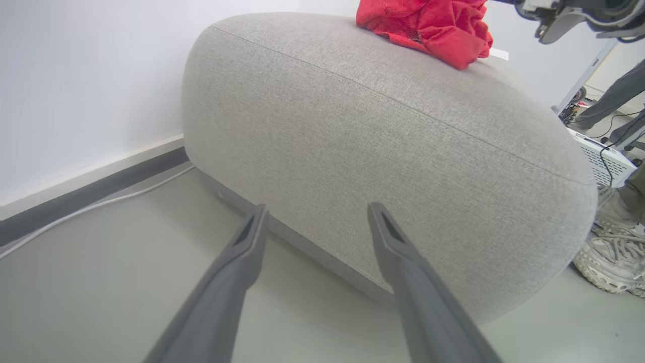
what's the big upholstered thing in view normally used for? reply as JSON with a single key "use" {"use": "sitting on"}
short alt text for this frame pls Gripper fingers facing a grey upholstered seat
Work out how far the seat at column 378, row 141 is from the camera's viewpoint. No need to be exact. about 0.24 m
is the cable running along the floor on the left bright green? No, the cable on the left is white.
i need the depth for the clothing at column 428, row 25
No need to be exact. about 0.30 m
